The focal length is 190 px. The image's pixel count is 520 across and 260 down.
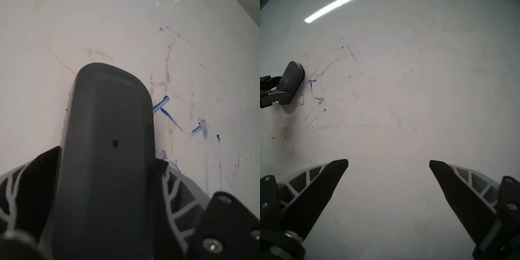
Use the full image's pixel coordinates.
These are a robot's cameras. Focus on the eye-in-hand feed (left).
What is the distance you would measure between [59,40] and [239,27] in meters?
0.449

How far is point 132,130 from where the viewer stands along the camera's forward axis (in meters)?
0.113

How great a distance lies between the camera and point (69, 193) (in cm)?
8.3

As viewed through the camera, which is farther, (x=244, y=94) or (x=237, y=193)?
(x=244, y=94)

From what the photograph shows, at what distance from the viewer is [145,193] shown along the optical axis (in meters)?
0.106

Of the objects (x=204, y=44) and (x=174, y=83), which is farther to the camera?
(x=204, y=44)

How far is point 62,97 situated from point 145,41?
0.114 m

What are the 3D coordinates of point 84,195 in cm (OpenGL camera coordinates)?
(-2.0, -3.1, -8.5)

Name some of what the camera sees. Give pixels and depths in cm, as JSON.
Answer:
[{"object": "eraser", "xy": [104, 165], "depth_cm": 9.5}]

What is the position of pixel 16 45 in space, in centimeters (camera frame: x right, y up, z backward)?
(-7.8, 5.9, -11.2)

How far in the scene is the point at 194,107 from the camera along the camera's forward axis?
194 mm

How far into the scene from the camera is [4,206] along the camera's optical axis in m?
0.063

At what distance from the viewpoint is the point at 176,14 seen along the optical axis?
24.5 cm

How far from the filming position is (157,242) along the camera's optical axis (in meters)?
0.078

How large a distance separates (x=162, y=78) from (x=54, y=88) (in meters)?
0.107

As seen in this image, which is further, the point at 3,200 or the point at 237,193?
the point at 237,193

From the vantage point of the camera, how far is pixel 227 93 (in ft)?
0.794

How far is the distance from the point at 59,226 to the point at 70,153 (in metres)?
0.034
